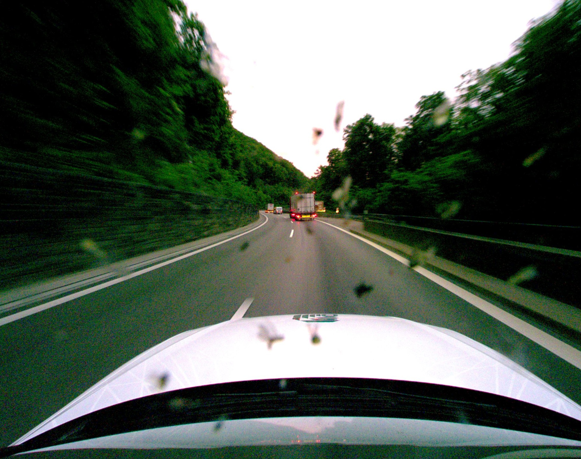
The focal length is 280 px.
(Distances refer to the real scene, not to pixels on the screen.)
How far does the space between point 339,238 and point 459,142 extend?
749 cm

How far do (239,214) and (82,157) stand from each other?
14.5 m

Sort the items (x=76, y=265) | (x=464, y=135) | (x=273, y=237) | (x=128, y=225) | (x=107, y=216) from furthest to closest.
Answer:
(x=273, y=237), (x=464, y=135), (x=128, y=225), (x=107, y=216), (x=76, y=265)

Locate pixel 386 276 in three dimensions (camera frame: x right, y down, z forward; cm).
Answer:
(215, 103, 605)

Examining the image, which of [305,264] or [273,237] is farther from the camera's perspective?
[273,237]

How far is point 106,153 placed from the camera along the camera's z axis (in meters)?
15.4

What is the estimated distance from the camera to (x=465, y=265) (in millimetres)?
6361

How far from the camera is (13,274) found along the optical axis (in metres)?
6.22

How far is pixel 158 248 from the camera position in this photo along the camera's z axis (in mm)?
11583

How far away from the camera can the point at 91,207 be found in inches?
325

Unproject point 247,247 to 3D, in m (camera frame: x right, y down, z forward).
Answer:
(-1.82, 0.74, 12.46)

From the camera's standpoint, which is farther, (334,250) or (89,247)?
(334,250)

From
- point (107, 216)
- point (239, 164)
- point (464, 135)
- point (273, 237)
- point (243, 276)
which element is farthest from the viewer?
point (239, 164)

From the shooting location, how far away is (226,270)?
24.7 feet

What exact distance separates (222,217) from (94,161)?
8.15 meters

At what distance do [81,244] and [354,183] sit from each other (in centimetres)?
6440

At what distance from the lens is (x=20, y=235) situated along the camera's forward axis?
6390mm

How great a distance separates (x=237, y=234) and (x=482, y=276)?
16.6m

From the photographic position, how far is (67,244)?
7444 mm

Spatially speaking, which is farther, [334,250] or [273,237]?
[273,237]

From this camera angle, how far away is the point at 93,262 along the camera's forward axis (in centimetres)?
826

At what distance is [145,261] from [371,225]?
37.6 ft

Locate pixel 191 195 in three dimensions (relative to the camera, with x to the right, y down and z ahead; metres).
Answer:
(-5.14, -1.83, 15.03)
